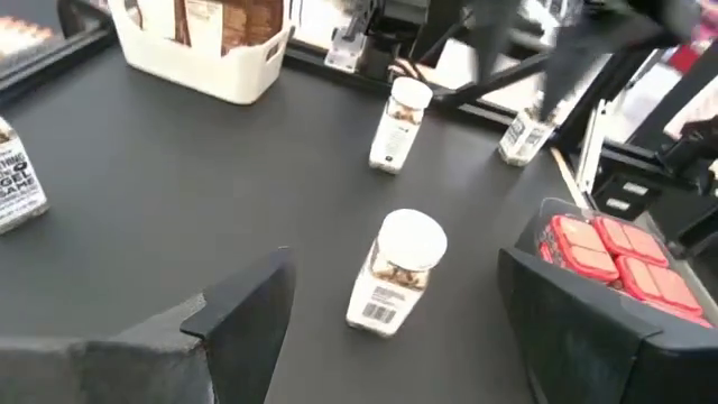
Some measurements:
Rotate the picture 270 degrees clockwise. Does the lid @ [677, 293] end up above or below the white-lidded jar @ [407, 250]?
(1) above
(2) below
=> 1
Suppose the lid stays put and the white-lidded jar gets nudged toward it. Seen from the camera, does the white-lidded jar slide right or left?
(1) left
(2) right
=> 2
